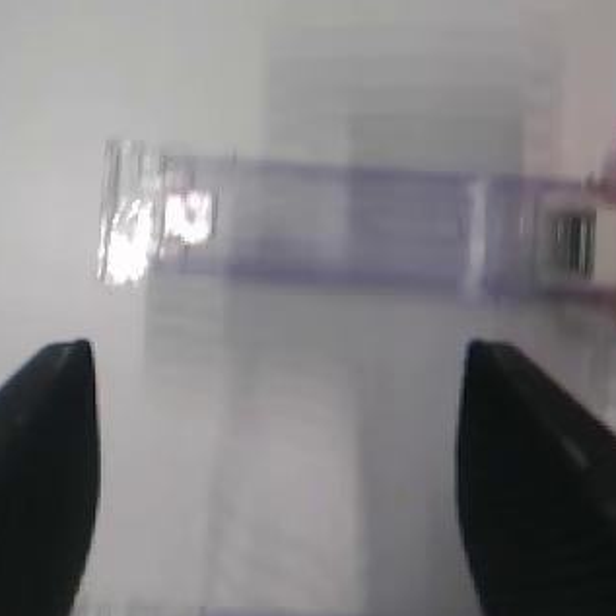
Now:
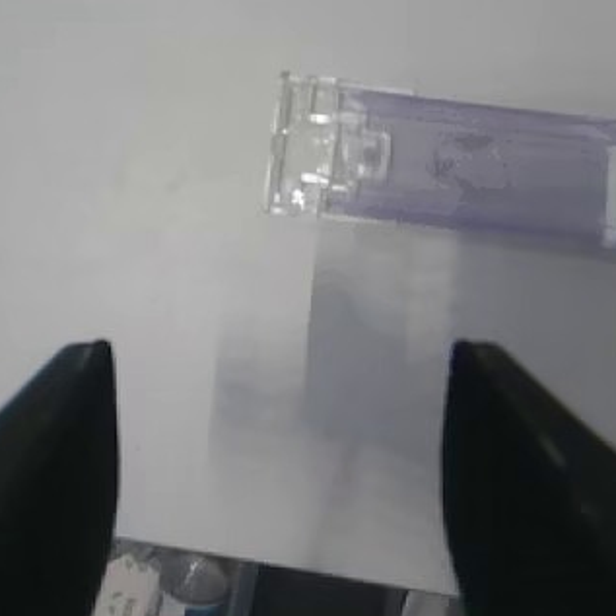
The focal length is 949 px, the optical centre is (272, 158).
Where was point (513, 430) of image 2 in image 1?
on the gripper
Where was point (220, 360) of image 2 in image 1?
out of view
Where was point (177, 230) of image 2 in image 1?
out of view
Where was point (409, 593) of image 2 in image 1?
out of view
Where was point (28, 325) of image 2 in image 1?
out of view
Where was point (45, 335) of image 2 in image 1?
out of view
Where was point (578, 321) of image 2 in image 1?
out of view
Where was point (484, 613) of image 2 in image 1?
on the gripper
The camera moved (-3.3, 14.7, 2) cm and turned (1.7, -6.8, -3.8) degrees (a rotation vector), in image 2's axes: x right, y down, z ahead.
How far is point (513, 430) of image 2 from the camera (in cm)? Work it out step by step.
Match in image 1: it moves with the camera, so can't triangulate
Depth by eye: about 9.3 cm
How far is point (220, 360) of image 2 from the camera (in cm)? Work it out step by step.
Match in image 1: out of view, so can't triangulate
Depth by eye: about 24.8 cm
